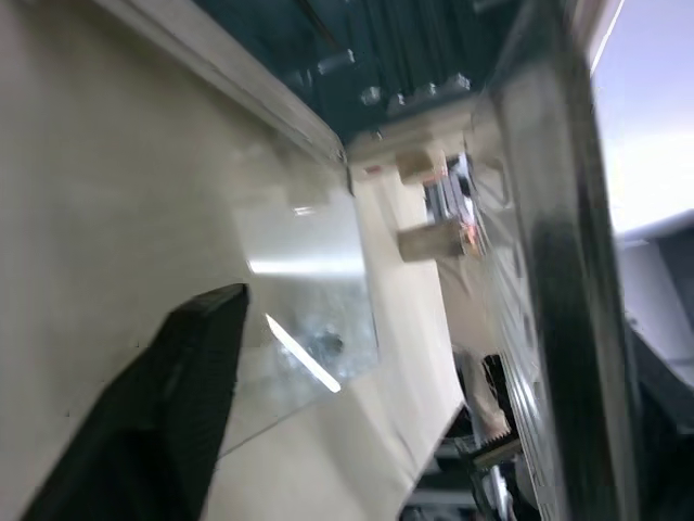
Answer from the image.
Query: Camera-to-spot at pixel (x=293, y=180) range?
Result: about 23.8 centimeters
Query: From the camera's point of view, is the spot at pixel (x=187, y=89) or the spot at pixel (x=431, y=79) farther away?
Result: the spot at pixel (x=431, y=79)
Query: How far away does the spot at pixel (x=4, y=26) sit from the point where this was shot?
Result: about 11.5 centimeters
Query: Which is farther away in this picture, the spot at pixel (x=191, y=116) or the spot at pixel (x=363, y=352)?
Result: the spot at pixel (x=363, y=352)
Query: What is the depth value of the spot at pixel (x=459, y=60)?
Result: about 27.5 centimeters
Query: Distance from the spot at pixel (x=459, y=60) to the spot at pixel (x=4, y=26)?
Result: about 24.0 centimeters
